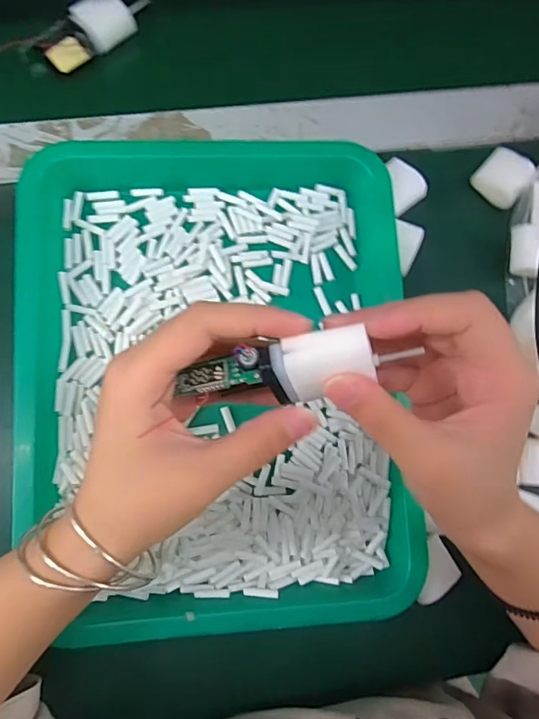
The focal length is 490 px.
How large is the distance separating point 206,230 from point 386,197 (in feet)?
0.439

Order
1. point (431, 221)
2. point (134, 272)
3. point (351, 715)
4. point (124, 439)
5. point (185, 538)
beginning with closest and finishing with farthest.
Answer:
point (124, 439) → point (351, 715) → point (185, 538) → point (134, 272) → point (431, 221)

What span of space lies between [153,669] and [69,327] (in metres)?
0.246

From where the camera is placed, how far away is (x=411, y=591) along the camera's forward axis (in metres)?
0.313

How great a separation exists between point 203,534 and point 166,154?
0.911 feet

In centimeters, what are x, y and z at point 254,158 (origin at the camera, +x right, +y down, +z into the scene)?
(-1.2, -15.2, 37.5)

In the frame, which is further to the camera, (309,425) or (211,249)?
(211,249)

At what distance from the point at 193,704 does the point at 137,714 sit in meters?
0.040

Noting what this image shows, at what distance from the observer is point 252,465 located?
0.183 meters

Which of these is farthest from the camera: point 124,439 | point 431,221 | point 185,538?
point 431,221

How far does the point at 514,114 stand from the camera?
0.419 metres

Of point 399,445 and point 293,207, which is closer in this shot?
point 399,445

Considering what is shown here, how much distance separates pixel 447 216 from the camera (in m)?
0.401

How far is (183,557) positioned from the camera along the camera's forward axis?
312 millimetres

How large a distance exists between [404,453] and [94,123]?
1.141ft

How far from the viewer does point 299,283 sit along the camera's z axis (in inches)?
14.51

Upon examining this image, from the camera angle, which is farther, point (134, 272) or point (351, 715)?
point (134, 272)

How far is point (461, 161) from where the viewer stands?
1.352ft

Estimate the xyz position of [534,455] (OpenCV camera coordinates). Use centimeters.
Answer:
(18.9, 6.9, 34.7)

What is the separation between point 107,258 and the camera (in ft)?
1.166

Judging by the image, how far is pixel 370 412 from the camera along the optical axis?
18.9 cm

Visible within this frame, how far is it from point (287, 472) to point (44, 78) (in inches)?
14.55

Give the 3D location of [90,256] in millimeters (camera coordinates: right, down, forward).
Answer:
(-130, -75, 355)
